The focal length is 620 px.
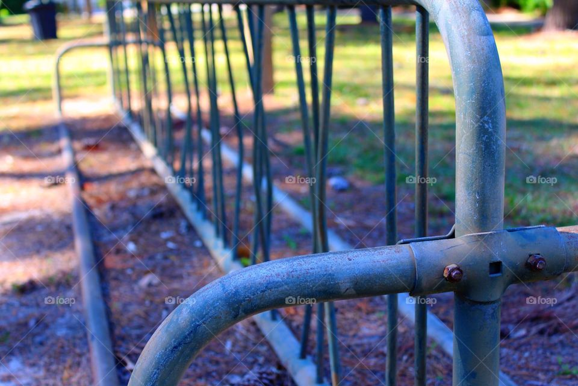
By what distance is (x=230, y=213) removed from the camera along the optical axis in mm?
3619

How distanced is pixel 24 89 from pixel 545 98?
6395 millimetres

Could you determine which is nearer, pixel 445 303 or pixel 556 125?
pixel 445 303

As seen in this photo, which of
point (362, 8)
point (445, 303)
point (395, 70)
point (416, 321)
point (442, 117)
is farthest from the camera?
point (362, 8)

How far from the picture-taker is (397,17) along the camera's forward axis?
47.5 ft

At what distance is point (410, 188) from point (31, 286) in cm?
215

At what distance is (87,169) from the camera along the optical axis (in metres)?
4.77

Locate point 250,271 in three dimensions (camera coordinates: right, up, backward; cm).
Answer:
(-5, -10, -82)

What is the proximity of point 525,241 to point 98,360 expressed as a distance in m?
1.76

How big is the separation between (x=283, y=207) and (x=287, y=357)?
1596 mm

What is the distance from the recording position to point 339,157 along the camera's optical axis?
443 cm

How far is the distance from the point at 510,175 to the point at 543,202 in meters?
0.53

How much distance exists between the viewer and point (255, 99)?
230 cm

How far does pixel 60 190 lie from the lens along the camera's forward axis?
438 centimetres

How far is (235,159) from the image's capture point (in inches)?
177

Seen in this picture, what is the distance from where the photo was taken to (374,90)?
21.5 ft

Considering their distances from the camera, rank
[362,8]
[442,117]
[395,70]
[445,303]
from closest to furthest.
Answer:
[445,303] < [442,117] < [395,70] < [362,8]

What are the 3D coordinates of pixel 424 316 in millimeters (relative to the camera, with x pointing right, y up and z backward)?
(297, -270, -1356)

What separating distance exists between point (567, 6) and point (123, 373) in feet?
32.7

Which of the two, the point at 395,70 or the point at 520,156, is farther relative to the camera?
the point at 395,70

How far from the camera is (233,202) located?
12.4 feet

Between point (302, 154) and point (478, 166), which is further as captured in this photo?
point (302, 154)

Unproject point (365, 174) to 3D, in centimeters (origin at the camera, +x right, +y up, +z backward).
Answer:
(51, 12, -411)
